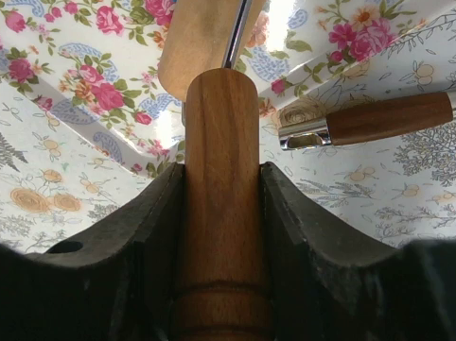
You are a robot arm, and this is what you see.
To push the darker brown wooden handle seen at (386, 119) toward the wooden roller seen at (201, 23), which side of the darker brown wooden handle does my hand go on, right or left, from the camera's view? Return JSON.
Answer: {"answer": "right"}
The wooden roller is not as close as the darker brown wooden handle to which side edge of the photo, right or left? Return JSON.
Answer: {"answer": "right"}
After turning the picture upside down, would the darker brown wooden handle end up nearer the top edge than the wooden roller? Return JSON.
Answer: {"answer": "yes"}
